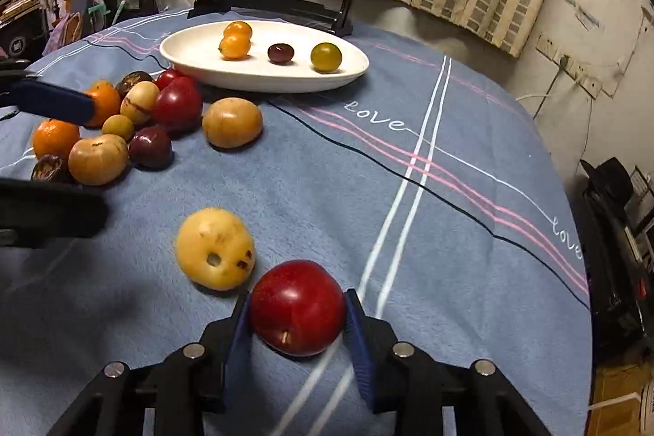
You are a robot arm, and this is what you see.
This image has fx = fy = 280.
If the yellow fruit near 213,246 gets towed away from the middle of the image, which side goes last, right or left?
right
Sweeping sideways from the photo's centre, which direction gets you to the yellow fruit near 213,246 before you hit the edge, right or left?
left
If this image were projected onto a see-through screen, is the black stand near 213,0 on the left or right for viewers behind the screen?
right
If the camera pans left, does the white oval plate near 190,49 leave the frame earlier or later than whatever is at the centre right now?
later
